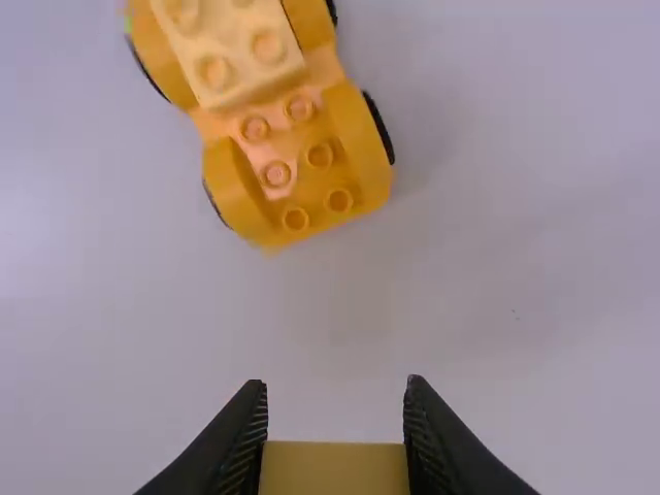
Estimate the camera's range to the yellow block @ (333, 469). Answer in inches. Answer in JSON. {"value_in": 3.3}
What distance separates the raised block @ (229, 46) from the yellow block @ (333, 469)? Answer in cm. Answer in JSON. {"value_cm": 10.3}
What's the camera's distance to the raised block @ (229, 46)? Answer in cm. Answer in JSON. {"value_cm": 10.2}
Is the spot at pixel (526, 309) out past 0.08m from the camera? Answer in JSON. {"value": true}
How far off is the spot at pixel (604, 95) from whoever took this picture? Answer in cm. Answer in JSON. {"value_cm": 14.1}
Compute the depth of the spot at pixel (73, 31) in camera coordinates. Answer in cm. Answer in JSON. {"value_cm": 13.7}
